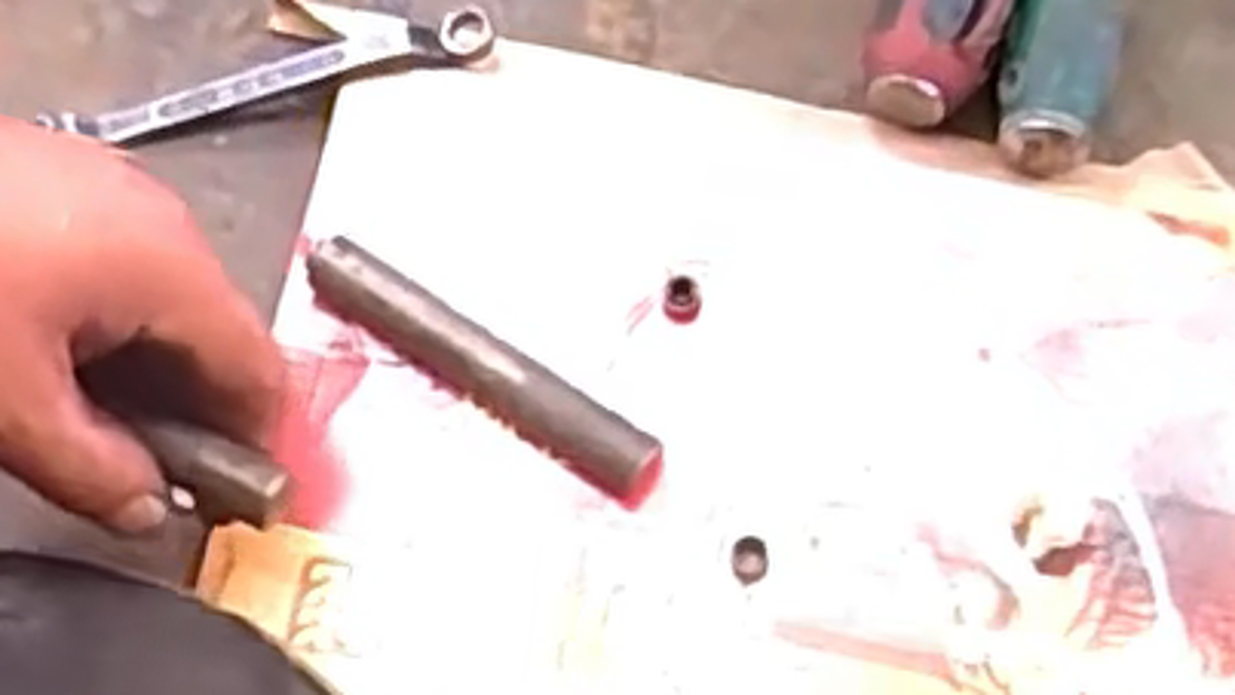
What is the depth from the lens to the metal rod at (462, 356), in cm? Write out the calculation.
Opposite edges: (306, 251), (656, 486)
True size across the view ~ 11.5 cm
Apparent size = sqrt((656 - 306)**2 + (486 - 251)**2) = 422 px
Focal length ~ 1800 px
Depth = focal length * true size / apparent size = 1800 * 11.5 / 422 = 49.1 cm
